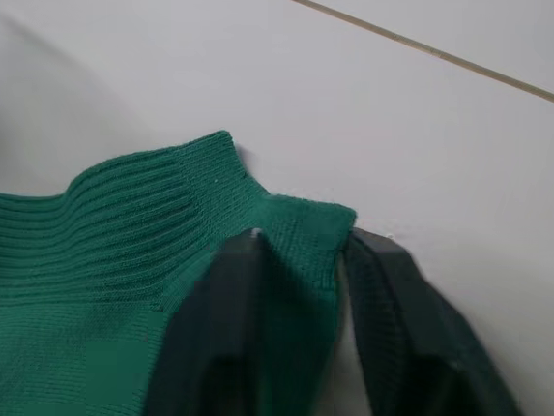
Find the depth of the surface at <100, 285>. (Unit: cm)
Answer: Measured from the camera, the surface at <100, 285> is 11 centimeters away.
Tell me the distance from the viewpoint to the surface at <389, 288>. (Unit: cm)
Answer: The camera is separated from the surface at <389, 288> by 7 centimeters.
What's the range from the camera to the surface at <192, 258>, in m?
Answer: The estimated depth of the surface at <192, 258> from the camera is 0.11 meters.
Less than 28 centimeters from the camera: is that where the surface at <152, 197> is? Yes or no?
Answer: Yes
